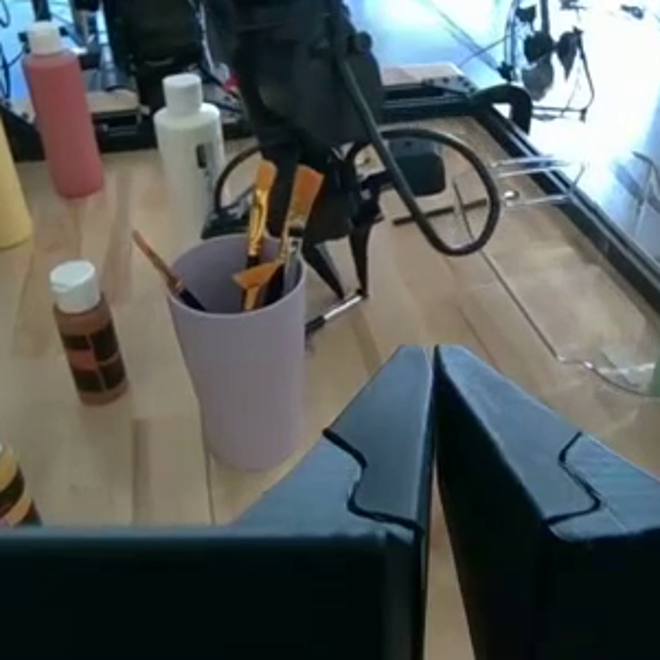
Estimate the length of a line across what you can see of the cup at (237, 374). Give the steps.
True span: about 14.3 cm
Edge pixels: (237, 235), (237, 468)
Apparent span = 468 - 235 = 233 px
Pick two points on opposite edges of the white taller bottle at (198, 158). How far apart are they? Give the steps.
True span: about 4.5 cm
Edge pixels: (164, 165), (222, 154)
Apparent span = sqrt((222 - 164)^2 + (165 - 154)^2) = 59 px
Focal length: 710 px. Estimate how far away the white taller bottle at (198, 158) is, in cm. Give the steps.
Depth = focal length * true span / apparent span = 710 * 4.5 / 59 = 54.2 cm
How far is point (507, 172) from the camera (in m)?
0.77
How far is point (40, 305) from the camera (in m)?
0.56
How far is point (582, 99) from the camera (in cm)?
295.9
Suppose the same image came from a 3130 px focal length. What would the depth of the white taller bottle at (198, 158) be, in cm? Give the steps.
Depth = focal length * true span / apparent span = 3130 * 4.5 / 59 = 238.7 cm
